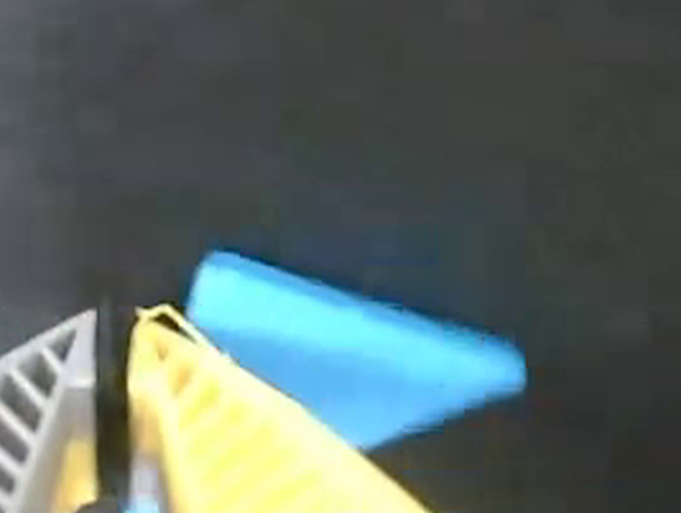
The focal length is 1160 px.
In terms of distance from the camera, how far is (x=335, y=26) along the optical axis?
0.384 ft

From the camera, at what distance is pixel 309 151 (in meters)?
0.12

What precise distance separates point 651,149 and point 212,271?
4.6cm

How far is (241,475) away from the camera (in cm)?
10.4

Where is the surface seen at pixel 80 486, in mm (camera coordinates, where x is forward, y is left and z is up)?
(115, 26, -23)

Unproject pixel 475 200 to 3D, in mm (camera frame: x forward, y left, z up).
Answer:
(123, -14, 6)

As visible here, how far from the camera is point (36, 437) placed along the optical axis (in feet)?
0.35

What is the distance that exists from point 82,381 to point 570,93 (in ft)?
0.19

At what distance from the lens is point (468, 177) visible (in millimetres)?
122

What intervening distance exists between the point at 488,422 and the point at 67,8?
0.06 meters

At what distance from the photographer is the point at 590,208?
4.85 inches

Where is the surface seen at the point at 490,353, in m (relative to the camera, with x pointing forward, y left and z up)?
(0.126, -0.015, -0.010)

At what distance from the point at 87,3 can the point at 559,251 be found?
5.5 centimetres

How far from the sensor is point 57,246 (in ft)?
0.40

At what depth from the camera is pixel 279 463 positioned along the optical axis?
0.347 feet

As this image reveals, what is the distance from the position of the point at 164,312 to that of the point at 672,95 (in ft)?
0.18

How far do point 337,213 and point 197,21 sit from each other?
25 mm

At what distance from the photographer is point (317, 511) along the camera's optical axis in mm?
100

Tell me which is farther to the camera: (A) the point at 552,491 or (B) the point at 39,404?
(A) the point at 552,491
